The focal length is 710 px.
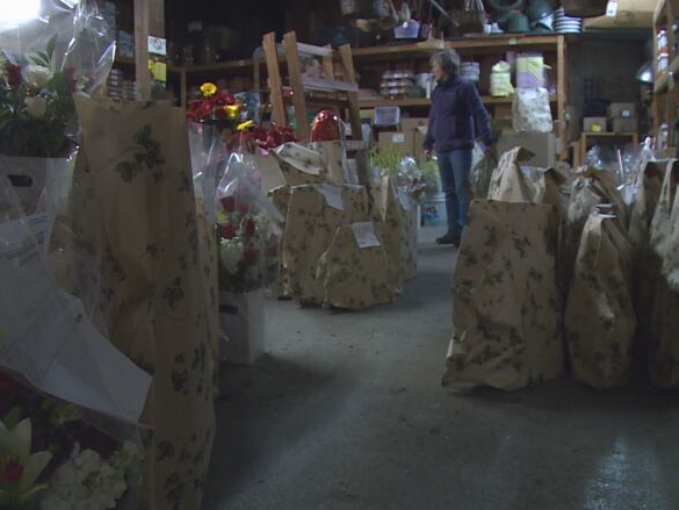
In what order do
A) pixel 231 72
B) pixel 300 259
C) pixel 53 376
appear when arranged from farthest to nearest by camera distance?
pixel 231 72 → pixel 300 259 → pixel 53 376

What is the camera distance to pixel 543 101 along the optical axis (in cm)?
661

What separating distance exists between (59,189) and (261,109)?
14.9ft

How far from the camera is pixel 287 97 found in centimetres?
405

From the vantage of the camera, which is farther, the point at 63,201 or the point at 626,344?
the point at 626,344

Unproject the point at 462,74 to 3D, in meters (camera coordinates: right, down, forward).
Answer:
(1.20, -1.76, 6.98)

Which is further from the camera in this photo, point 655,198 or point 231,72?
point 231,72

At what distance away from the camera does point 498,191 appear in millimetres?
2380

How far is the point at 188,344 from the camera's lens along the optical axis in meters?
1.07

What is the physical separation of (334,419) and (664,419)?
0.81 metres

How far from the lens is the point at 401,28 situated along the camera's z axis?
6.93m

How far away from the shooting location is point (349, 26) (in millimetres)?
7377

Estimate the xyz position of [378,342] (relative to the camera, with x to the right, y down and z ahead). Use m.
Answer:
(0.14, 0.31, 2.51)

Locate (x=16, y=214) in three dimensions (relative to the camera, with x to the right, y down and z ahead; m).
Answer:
(-0.37, -0.05, 0.82)

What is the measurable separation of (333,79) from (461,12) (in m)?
1.53

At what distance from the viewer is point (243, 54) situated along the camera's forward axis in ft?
25.5

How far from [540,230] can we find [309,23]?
6479 mm

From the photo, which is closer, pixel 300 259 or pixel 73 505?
pixel 73 505

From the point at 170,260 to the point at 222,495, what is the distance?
59 cm

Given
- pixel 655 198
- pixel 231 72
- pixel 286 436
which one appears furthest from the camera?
pixel 231 72

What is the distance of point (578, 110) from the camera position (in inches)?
325

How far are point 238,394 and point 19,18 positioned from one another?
1120mm

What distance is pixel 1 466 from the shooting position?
0.70 m
